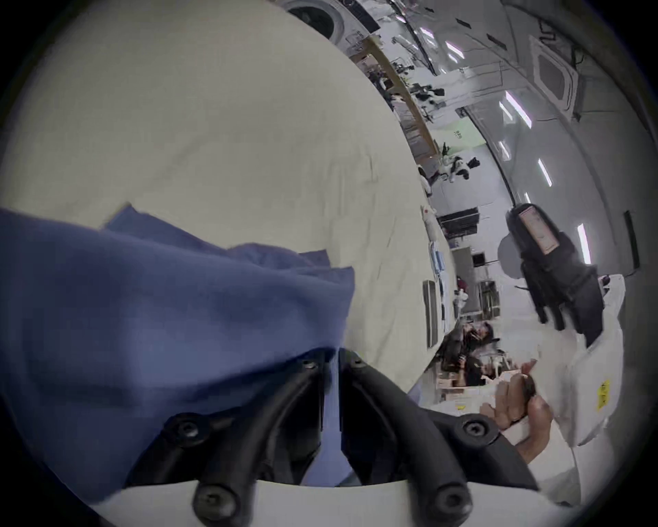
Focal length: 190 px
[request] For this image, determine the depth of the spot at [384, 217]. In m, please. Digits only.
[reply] 0.309
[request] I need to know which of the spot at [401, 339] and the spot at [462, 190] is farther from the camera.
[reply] spot at [462, 190]
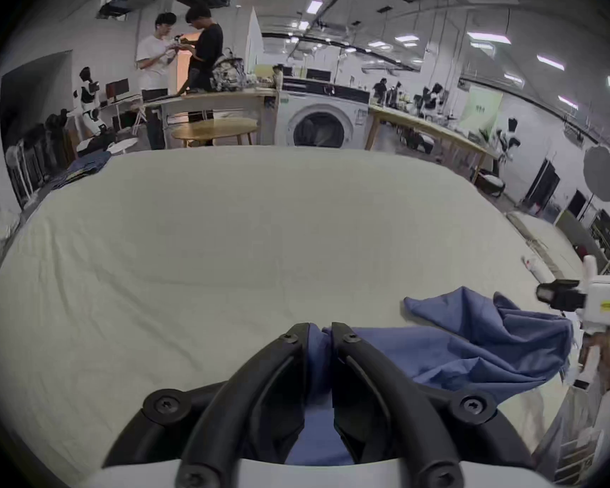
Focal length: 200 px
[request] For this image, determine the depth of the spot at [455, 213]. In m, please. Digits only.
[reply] 0.552
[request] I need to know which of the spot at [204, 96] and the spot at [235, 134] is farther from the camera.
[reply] spot at [235, 134]
